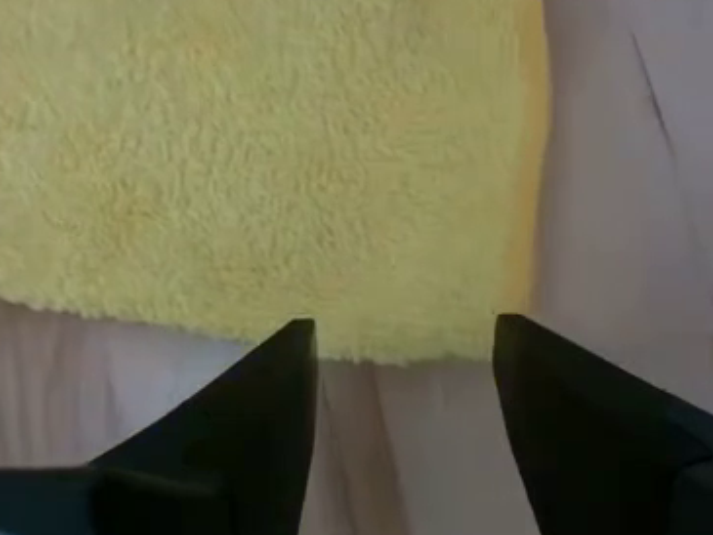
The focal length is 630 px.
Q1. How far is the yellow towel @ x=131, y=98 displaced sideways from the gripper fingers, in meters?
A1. 0.059 m left

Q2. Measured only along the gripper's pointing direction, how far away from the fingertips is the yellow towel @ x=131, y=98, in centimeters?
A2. 5.0 cm

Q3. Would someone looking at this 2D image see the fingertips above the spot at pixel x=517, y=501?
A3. yes

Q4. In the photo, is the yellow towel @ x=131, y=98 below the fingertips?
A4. no

